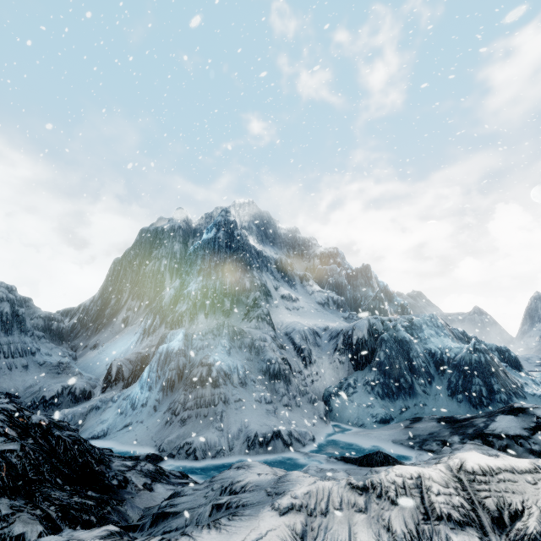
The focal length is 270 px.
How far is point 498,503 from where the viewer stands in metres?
2.65

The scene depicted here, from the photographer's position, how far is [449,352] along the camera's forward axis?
14164mm

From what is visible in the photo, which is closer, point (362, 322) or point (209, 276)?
point (362, 322)

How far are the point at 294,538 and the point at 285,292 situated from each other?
81.7 ft

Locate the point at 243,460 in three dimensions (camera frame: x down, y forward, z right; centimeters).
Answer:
(566, 806, -79)

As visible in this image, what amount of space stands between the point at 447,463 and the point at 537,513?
852 mm

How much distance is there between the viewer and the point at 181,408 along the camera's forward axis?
1003cm

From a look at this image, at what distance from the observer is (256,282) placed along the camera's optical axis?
85.0ft

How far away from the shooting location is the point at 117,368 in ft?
52.5

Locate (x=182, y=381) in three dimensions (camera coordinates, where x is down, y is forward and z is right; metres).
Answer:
(4.88, 11.88, -3.88)

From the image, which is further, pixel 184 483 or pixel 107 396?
pixel 107 396

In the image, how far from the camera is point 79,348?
2770cm

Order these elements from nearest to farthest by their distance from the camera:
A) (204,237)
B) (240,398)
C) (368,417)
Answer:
(240,398) < (368,417) < (204,237)

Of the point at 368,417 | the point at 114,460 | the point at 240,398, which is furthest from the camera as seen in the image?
the point at 368,417

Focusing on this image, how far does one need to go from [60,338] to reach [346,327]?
27676mm

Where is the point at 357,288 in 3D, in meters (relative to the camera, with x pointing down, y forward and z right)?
(2.27, 33.84, 10.84)

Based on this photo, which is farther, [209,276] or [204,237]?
[204,237]

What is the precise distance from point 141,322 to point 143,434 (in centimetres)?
1842

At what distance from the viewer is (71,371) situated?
18.3 m

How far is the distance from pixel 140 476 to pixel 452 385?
13.0 metres

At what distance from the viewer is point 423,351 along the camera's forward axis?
14.6 metres

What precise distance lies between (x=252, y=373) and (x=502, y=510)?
10711mm

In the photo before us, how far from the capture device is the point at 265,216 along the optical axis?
46.1 metres
